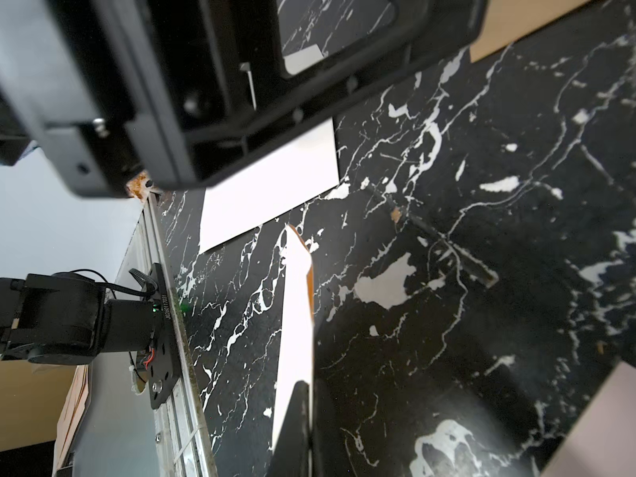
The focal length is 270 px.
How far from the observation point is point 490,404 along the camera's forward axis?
11.4 centimetres

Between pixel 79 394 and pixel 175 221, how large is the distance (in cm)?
47.5

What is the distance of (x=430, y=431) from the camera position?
0.13 meters

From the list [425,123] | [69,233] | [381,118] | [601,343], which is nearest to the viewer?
[601,343]

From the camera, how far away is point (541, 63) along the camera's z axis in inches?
5.07

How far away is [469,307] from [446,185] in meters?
0.06

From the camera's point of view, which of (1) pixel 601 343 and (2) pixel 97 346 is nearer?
(1) pixel 601 343

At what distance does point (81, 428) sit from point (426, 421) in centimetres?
78.9

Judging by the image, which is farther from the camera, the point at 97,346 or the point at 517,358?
the point at 97,346

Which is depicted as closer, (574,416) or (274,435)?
(574,416)

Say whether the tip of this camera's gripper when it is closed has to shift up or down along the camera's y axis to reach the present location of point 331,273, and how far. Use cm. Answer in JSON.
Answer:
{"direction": "up", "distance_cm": 2.8}

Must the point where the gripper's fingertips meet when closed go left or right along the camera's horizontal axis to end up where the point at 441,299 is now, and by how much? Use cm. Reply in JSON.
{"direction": "right", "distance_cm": 6.4}

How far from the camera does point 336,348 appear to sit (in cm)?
17.2

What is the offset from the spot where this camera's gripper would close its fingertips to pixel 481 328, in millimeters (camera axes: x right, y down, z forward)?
(76, -13, 28)

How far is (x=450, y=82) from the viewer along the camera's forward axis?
15.8cm

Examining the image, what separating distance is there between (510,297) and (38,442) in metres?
1.48

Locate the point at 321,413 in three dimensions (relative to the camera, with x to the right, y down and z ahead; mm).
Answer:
(1, 46, 75)

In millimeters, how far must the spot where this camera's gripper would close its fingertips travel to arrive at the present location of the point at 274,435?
129

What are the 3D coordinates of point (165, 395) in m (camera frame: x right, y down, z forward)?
(-0.182, 0.174, 0.311)

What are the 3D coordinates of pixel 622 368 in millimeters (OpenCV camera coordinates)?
(104, 41, 93)

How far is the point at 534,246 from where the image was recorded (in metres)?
0.12

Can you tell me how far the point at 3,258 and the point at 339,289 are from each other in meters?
0.78

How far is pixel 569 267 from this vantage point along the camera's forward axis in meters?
0.11

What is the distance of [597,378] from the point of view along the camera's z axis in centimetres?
9.6

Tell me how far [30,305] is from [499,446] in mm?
390

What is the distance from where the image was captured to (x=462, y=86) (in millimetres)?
152

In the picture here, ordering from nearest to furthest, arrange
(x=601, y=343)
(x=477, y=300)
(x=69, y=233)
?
1. (x=601, y=343)
2. (x=477, y=300)
3. (x=69, y=233)
